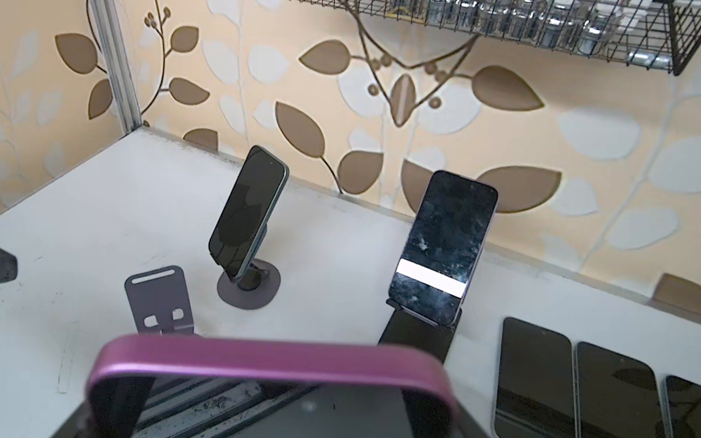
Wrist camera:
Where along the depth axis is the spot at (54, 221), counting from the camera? Its depth is about 0.601 m.
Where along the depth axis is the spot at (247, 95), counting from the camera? Its depth is about 0.708 m.
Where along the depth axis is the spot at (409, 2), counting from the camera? Its depth is about 0.383 m.
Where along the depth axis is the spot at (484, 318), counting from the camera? Its depth is about 0.562 m.
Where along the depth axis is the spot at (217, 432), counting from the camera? Its depth is about 0.082 m.
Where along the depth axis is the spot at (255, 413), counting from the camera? Its depth is about 0.079 m.
